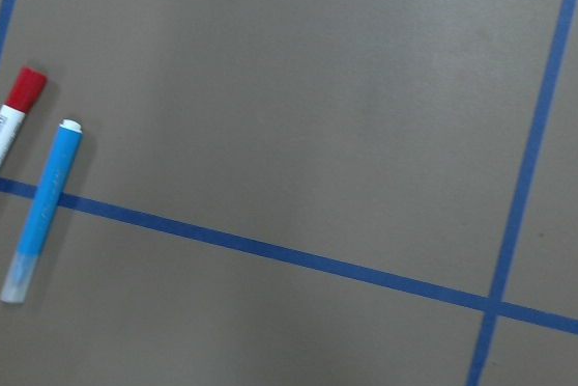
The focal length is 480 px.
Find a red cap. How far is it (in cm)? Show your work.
Pixel: (29, 83)
Edges: (17, 109), (35, 70)
Apparent span = √((35 - 17)² + (109 - 70)²) = 43 px
True span ≈ 3.0 cm
Depth = focal length × true span / apparent span = 480 × 3.0 / 43 = 33.5 cm
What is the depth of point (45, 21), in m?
0.352
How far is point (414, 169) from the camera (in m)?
0.341
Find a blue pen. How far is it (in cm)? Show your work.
Pixel: (68, 137)
Edges: (9, 302), (73, 121)
Apparent span = √((73 - 9)² + (302 - 121)²) = 192 px
True span ≈ 13.4 cm
Depth = focal length × true span / apparent span = 480 × 13.4 / 192 = 33.5 cm
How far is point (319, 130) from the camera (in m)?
0.344
